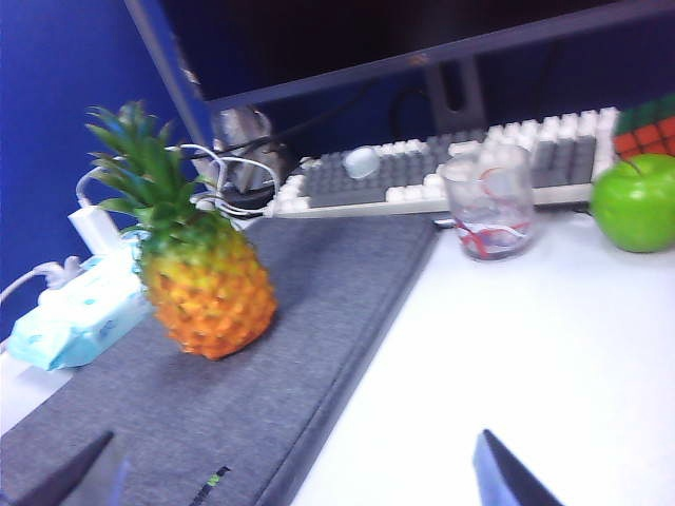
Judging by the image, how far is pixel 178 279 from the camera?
38.4 centimetres

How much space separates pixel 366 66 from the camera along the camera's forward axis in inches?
20.70

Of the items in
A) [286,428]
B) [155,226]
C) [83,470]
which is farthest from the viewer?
[155,226]

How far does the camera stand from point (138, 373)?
445 millimetres

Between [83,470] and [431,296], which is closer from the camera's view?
[83,470]

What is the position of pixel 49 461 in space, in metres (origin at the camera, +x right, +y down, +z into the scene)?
(-0.229, 0.163, 0.373)

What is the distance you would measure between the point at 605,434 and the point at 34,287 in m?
0.719

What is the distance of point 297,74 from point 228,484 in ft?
1.454

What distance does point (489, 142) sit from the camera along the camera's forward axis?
0.570 meters

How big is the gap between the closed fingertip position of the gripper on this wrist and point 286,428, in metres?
0.258

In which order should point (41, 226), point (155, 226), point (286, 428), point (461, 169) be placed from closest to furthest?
point (286, 428), point (155, 226), point (461, 169), point (41, 226)

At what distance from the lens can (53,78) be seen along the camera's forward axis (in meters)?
0.709

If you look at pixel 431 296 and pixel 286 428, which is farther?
pixel 431 296

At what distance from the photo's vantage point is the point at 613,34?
1.683ft

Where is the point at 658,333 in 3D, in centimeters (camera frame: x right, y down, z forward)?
(21.8, 5.7, 33.3)

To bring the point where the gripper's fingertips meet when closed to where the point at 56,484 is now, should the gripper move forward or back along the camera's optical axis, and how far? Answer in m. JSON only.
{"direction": "back", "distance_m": 0.018}

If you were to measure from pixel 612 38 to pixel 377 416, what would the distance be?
468 mm

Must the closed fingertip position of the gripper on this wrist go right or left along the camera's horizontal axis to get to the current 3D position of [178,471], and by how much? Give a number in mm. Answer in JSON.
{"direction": "left", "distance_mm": 103}

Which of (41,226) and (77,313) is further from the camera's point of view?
(41,226)

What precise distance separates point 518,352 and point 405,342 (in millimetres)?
91

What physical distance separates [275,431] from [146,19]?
0.765 metres

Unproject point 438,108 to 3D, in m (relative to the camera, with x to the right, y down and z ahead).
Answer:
(0.122, -0.185, 0.619)

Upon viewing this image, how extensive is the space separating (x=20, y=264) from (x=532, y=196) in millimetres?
668

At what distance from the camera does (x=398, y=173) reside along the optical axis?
1.972 ft

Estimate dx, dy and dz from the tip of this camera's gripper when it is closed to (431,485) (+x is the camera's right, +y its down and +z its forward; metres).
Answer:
(0.062, 0.105, 0.196)

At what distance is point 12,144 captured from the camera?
26.12 inches

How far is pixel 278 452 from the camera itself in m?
0.319
